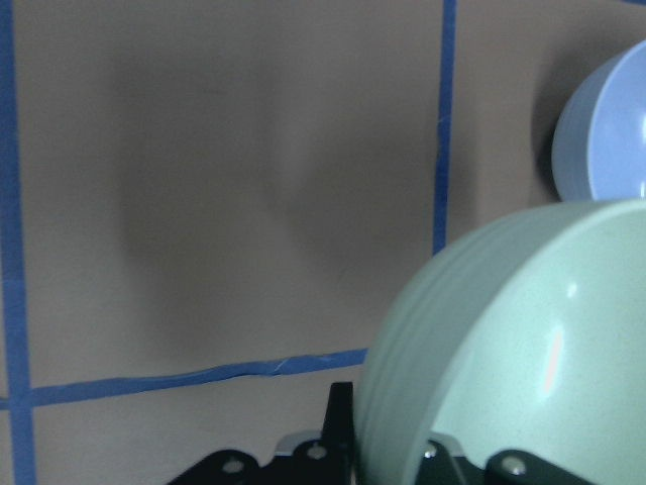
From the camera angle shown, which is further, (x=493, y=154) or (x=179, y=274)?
(x=493, y=154)

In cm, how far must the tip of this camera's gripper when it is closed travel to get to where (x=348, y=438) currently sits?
4.9

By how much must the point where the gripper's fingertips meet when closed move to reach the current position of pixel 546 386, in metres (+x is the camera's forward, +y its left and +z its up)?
(0.009, -0.068, 0.006)

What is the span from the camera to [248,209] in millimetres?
263

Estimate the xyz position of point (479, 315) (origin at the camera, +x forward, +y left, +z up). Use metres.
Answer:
(0.098, -0.032, -0.015)

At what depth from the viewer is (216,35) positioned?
24.6 cm

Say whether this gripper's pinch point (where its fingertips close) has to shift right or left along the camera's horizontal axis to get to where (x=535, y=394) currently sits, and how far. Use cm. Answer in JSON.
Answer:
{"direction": "right", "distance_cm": 6.3}

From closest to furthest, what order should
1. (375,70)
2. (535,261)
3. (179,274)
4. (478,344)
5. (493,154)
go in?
(535,261) < (478,344) < (179,274) < (375,70) < (493,154)

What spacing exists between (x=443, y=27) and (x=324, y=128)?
0.102m

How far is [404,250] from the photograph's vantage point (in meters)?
0.300

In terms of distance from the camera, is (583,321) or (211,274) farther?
(211,274)

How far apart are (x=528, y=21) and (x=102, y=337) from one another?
0.325 meters

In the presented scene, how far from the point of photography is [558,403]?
0.170 meters

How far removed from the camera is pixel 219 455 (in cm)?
11.1

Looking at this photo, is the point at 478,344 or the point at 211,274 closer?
the point at 478,344

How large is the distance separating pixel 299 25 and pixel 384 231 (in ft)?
0.424

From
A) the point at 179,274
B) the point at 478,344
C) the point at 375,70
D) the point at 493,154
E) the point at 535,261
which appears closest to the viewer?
the point at 535,261

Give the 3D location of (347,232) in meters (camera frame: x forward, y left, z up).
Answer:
(0.285, -0.013, 0.007)

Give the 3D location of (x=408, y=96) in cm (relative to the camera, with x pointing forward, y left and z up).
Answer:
(28.8, -5.1, 9.1)

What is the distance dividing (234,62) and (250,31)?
1.9 centimetres

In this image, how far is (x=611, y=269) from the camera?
0.496 ft

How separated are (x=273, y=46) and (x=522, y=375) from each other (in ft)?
0.671

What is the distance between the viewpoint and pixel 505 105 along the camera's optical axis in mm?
312

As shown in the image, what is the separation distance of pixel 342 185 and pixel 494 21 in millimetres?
148

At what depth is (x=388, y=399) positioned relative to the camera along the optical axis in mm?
111

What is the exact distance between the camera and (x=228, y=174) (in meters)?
0.257

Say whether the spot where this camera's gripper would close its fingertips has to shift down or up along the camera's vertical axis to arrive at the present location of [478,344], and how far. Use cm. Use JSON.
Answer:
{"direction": "up", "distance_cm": 2.4}
